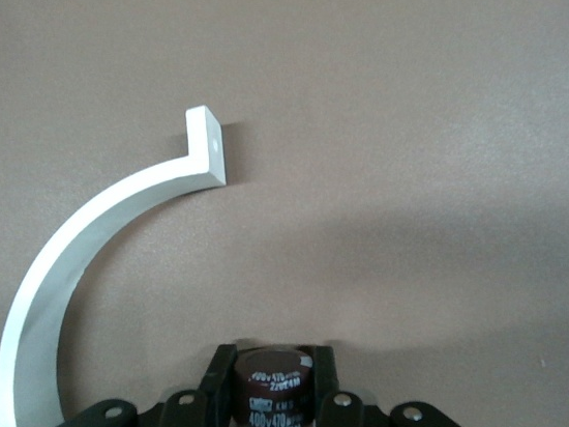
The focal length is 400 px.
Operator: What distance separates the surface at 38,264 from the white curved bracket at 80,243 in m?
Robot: 0.015
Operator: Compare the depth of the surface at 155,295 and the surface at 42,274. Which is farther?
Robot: surface at 155,295
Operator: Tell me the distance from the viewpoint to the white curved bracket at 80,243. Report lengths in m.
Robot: 0.150
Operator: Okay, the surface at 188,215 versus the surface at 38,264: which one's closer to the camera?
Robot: surface at 38,264
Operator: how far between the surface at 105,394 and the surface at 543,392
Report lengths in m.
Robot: 0.182
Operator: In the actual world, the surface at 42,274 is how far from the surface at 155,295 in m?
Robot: 0.041
